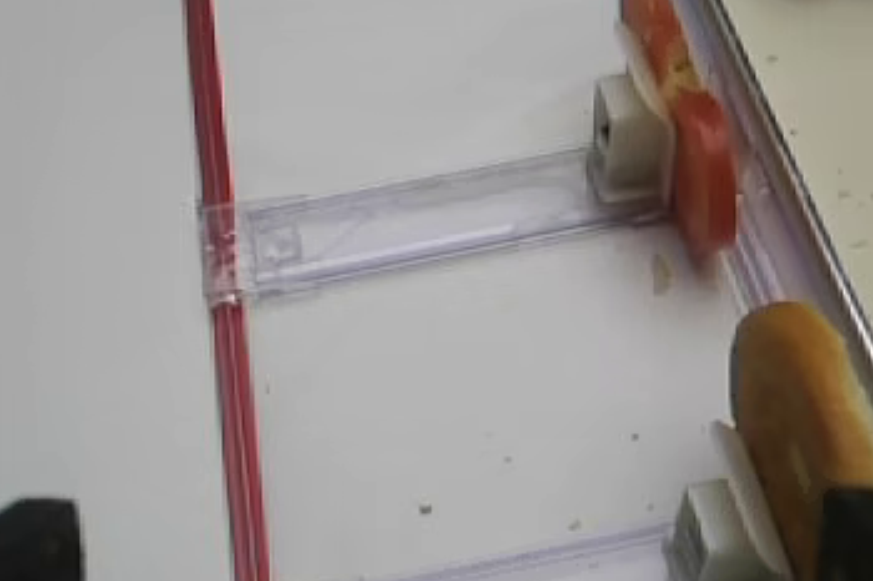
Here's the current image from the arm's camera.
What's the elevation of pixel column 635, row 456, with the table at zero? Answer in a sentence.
Relative to the table, the height of pixel column 635, row 456 is 0.0 inches.
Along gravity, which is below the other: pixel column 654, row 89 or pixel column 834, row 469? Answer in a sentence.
Of pixel column 654, row 89 and pixel column 834, row 469, pixel column 654, row 89 is lower.
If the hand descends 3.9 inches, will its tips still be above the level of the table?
yes
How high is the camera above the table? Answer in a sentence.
The lens's height over the table is 12.9 inches.
